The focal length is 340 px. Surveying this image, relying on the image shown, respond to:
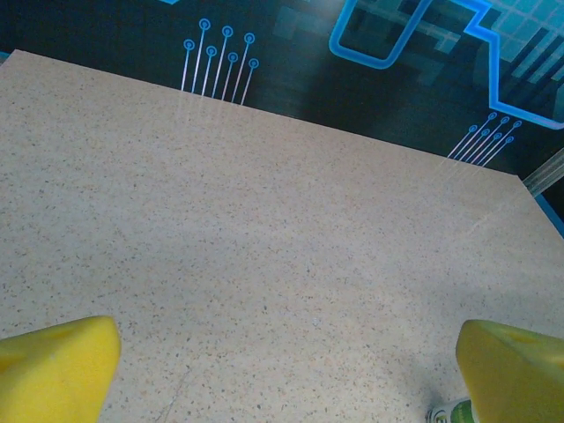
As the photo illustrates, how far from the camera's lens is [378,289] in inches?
19.03

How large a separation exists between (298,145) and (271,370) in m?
0.40

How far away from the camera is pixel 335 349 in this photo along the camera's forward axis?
1.323 ft

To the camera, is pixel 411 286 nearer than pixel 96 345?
No

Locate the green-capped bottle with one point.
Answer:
(449, 412)

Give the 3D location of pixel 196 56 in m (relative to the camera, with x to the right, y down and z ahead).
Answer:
(-0.145, -0.261, 0.577)

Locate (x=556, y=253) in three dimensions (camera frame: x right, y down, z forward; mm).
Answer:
(571, 88, 705)

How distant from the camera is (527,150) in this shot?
813 mm

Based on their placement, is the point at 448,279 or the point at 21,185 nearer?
the point at 21,185

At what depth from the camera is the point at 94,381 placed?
8.3 cm

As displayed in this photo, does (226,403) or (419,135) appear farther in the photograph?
(419,135)

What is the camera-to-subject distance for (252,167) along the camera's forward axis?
1.816ft

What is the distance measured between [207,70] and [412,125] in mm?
434

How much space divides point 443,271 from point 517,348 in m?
0.53

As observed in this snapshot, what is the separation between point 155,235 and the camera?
0.42 metres

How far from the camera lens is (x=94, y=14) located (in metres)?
0.52

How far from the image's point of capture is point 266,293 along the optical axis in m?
0.42

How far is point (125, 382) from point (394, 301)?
1.133ft
